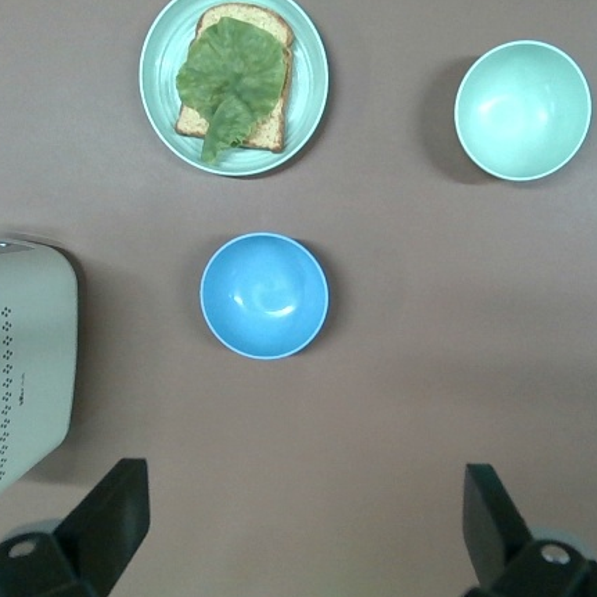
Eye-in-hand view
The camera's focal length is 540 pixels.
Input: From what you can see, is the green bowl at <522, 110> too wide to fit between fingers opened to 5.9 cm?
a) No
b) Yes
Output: b) Yes
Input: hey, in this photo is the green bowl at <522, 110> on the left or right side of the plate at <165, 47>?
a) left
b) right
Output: b) right
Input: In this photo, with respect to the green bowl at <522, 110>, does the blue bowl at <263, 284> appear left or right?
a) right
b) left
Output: b) left
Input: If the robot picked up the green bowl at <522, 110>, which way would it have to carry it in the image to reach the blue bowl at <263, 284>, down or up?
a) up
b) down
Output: b) down
